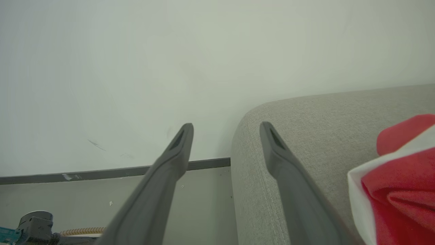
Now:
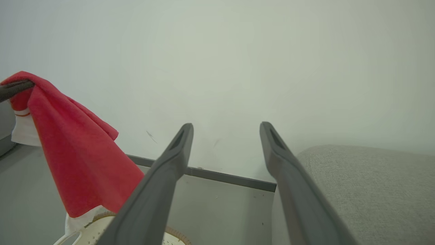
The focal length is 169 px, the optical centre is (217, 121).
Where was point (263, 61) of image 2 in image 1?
[184, 35]
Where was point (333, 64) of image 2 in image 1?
[251, 25]
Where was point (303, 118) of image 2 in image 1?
[240, 85]
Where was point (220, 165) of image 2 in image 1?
hidden
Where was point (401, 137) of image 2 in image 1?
[328, 83]
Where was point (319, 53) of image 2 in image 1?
[235, 16]
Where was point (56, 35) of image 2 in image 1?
out of view
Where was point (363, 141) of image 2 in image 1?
[297, 94]
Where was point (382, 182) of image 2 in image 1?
[307, 121]
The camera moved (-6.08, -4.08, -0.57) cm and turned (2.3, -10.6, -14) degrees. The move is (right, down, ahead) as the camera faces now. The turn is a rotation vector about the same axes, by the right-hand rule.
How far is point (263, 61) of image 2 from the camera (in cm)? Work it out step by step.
Match in image 1: (184, 35)
Lens distortion: small
With the camera's turn undone = (184, 35) rotated by (-2.3, 10.6, 14) degrees = (236, 42)
Shift in x = 236 - 263 = -27 px
Pixels from centre = 236 - 217 = 19 px
Depth = (focal length · move right - pixels from centre · move ahead) / shift = (169 · (-6.08) - 19 · (-0.57)) / (-27) = (-1027.52 - (-10.83)) / (-27) = -1016.69 / (-27) = 37.7 cm
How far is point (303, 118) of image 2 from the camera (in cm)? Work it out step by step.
Match in image 1: (240, 85)
Lens distortion: small
With the camera's turn undone = (240, 85) rotated by (-2.3, 10.6, 14) degrees = (280, 101)
Shift in x = 280 - 303 = -23 px
Pixels from centre = 280 - 217 = 63 px
Depth = (focal length · move right - pixels from centre · move ahead) / shift = (169 · (-6.08) - 63 · (-0.57)) / (-23) = (-1027.52 - (-35.91)) / (-23) = -991.61 / (-23) = 43.1 cm
